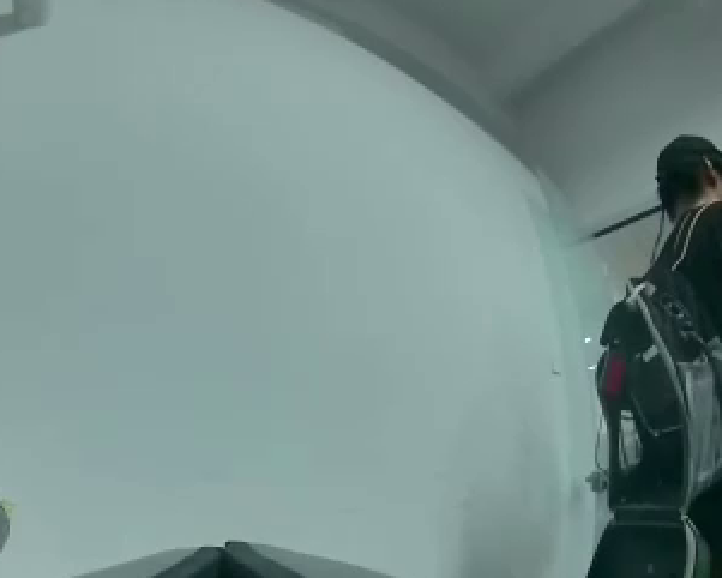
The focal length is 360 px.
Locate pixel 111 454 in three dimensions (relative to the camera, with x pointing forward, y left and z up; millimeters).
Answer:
(384, 338, -226)

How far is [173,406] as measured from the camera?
1.552 feet

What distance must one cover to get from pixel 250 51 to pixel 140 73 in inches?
14.45

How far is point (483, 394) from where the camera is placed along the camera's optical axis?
101.2 centimetres

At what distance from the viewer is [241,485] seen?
495mm

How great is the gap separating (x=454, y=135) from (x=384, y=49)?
0.710 m

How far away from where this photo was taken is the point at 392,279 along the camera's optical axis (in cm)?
91.5

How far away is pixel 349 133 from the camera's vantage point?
105.2cm

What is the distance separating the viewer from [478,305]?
114.4 centimetres

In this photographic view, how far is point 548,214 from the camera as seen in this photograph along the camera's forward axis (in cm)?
199.0

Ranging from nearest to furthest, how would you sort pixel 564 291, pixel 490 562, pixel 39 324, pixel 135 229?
pixel 39 324 → pixel 135 229 → pixel 490 562 → pixel 564 291

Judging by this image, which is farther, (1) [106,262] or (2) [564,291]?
(2) [564,291]

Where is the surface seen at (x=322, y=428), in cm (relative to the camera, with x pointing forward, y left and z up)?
(63.5, 6.1, -25.2)

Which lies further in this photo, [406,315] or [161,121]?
[406,315]

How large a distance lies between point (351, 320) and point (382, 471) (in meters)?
0.317

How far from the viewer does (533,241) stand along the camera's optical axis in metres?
1.677

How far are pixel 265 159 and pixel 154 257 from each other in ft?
1.213

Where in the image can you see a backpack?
[711, 404]
